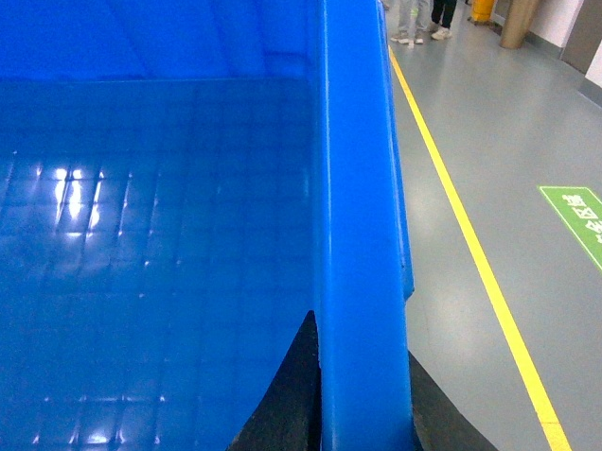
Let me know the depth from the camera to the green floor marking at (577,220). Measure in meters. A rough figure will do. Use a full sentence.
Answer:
Along the camera's viewing axis, the green floor marking at (577,220) is 1.87 m out.
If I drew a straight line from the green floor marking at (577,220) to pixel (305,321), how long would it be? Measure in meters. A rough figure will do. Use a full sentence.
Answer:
The Euclidean distance from the green floor marking at (577,220) to pixel (305,321) measures 2.27 m.
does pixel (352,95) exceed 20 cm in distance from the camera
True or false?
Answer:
False.
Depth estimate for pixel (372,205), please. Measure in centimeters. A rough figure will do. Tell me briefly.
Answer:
Measured from the camera, pixel (372,205) is 8 cm away.
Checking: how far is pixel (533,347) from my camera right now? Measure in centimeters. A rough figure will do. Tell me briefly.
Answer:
Pixel (533,347) appears at a camera distance of 137 cm.
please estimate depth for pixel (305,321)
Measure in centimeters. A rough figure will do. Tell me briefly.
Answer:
Measured from the camera, pixel (305,321) is 8 cm away.
